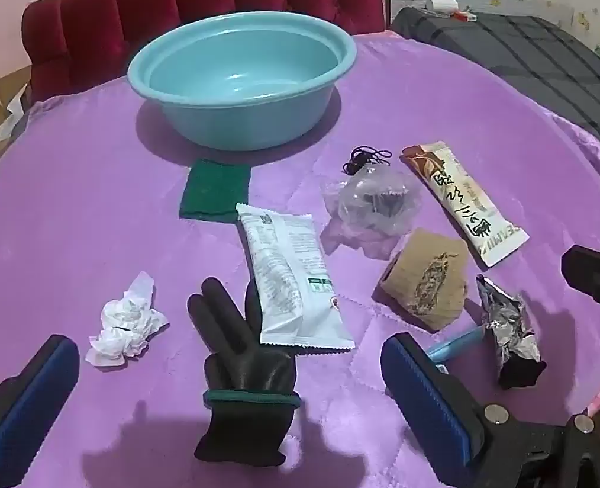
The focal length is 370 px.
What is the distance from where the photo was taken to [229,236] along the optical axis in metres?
0.329

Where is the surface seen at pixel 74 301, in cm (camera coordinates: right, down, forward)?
(-19.8, 5.4, 27.7)

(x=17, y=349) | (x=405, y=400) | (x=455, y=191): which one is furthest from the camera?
(x=455, y=191)

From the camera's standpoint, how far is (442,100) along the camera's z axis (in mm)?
462

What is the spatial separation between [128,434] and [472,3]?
190.0 cm

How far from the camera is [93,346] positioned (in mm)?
219

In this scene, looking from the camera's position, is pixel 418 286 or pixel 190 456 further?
pixel 418 286

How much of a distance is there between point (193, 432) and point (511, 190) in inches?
15.27

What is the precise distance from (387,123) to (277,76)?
0.581 feet

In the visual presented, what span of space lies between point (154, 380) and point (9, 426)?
0.205 metres

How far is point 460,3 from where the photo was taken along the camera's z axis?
128.1 centimetres

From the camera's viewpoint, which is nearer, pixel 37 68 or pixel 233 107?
pixel 233 107

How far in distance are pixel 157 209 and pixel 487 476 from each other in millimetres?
352

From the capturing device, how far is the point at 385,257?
0.318 m

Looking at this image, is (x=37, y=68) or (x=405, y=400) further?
(x=37, y=68)

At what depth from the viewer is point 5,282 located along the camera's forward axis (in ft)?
0.912

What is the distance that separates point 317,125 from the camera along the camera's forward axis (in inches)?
17.01

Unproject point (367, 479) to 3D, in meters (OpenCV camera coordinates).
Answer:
(0.054, 0.158, 0.208)

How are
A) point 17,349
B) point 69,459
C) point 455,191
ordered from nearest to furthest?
point 69,459 < point 17,349 < point 455,191

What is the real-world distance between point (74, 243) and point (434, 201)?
0.366 metres

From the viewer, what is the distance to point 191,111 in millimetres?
323

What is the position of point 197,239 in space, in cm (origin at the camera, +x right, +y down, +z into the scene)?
(-9.4, -0.4, 32.4)

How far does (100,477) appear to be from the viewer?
0.193m
